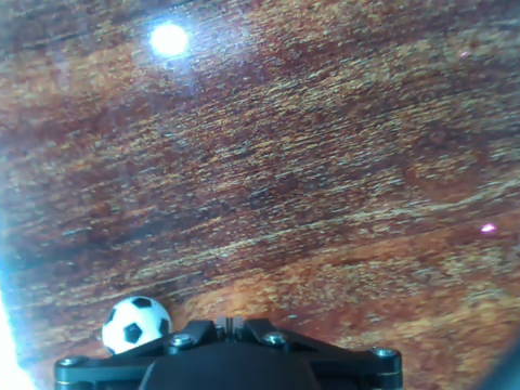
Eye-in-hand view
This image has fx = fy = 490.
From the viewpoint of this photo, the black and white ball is 25.5 centimeters away.
